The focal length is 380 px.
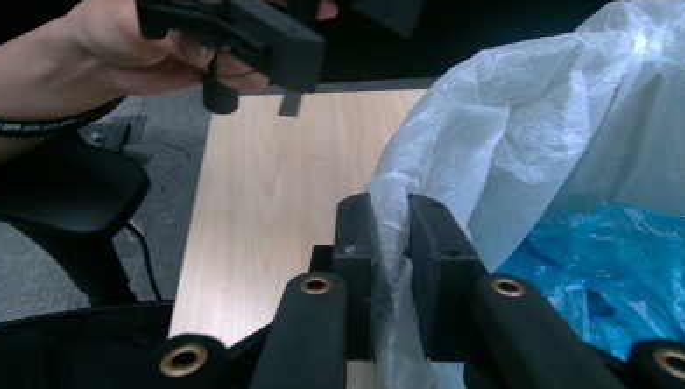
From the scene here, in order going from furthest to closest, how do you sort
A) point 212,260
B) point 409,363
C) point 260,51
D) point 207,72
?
point 212,260 > point 207,72 > point 260,51 > point 409,363

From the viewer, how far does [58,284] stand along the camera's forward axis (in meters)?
0.94

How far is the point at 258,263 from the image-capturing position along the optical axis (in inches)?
12.33

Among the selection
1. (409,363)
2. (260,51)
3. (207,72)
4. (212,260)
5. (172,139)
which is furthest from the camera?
(172,139)

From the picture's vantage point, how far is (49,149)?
1.216 ft

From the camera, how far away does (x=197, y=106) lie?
1354 mm

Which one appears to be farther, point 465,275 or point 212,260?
point 212,260

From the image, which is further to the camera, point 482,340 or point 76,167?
point 76,167

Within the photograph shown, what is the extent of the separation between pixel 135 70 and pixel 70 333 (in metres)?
0.39

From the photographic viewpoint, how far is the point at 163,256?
1.01 metres

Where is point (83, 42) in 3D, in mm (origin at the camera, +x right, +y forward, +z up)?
(-152, 225, 89)

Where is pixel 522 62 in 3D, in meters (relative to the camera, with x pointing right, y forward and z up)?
(0.077, 0.160, 0.056)

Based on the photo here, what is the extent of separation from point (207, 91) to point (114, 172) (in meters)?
0.17

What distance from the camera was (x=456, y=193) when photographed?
0.14 m

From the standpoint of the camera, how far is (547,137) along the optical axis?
0.569 feet

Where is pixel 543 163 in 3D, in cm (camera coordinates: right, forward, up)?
(9.4, 17.5, 1.4)

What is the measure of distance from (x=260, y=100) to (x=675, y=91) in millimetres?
360

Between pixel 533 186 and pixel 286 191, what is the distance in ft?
0.75

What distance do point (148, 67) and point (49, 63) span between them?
0.07 meters

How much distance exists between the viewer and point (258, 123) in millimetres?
409

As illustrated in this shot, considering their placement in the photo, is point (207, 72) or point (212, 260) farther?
point (212, 260)

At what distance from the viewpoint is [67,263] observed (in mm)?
454
